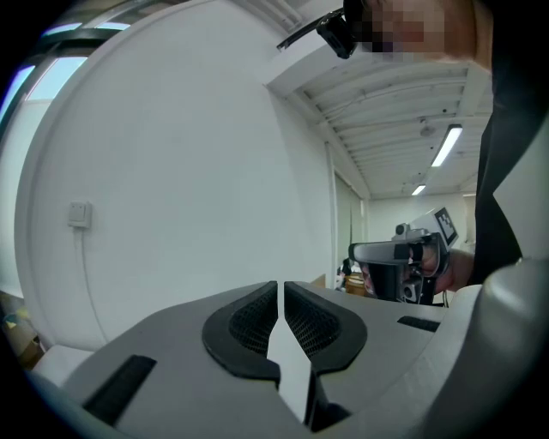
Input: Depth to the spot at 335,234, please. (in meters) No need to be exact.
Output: I'd say 1.53 meters.
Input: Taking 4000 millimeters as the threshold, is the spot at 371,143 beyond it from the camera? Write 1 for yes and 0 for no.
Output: 0
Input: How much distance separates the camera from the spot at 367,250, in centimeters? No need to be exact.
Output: That's 14 centimeters.
